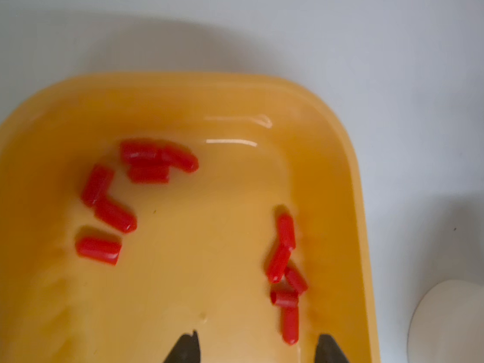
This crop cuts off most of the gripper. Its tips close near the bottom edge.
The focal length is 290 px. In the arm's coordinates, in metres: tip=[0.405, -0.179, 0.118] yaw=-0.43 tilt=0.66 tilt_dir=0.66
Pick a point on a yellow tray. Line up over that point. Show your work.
Yellow tray: pixel (83, 324)
Where the gripper would land: (207, 284)
Error right in the image ≈ -0.069 m
Error up in the image ≈ -0.015 m
Image right, in the arm's axes = (cos(yaw), sin(yaw)) = (cos(-0.43), sin(-0.43)) = (0.909, -0.417)
Image up, in the arm's axes = (-sin(yaw), cos(yaw)) = (0.417, 0.909)
Move = error right · image right + error up · image up = -0.069 · (0.909, -0.417) + (-0.015) · (0.417, 0.909) = (-0.069, 0.015) m
Target = tip + move = (0.405, -0.179) + (-0.069, 0.015) = (0.336, -0.164) m
Length of the move = √((-0.069)² + 0.015²) = 0.071 m
Lined up before moving (within 0.02 m)? 0.071 ≥ 0.02, so no
